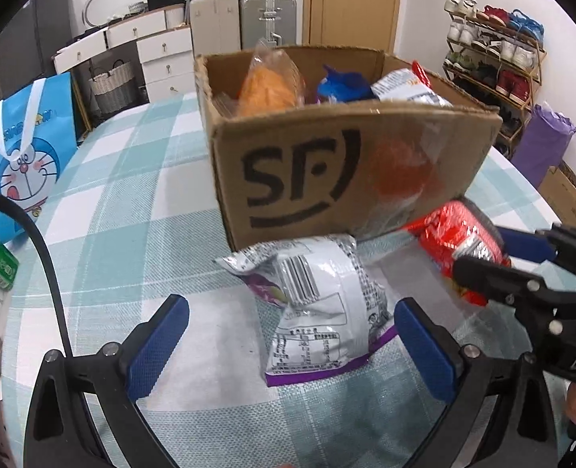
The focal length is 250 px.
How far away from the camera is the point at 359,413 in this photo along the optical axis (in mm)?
119

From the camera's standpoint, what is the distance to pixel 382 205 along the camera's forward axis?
0.549 ft

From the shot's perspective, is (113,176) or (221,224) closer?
(221,224)

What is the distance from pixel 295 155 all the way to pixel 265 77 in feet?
0.280

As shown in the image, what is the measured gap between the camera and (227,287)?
0.183 m

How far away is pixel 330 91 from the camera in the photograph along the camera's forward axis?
139 mm

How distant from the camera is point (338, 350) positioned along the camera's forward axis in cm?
12.8

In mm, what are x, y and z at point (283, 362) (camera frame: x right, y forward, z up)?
(-3, 128, -74)

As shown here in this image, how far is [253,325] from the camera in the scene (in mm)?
163

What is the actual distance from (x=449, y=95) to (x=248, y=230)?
0.769 ft

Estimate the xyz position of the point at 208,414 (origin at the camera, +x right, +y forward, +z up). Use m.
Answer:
(-0.050, 0.119, -0.114)

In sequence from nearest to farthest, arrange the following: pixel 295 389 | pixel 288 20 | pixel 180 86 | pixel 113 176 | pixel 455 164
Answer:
pixel 295 389 → pixel 455 164 → pixel 113 176 → pixel 288 20 → pixel 180 86

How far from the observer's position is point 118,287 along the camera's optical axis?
174 mm

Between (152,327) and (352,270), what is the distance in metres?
0.101

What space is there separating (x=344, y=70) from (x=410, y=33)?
9.556 ft

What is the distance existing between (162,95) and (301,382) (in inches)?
87.05

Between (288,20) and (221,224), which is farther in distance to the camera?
(288,20)

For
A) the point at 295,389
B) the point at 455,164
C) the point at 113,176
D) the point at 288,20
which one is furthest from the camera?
the point at 288,20

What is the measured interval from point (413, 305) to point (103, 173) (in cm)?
40.4

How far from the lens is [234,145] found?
0.316 feet

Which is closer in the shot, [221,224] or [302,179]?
[302,179]

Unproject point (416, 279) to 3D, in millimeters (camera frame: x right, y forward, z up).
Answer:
(104, 179, -38)

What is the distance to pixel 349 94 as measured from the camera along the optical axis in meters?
0.137
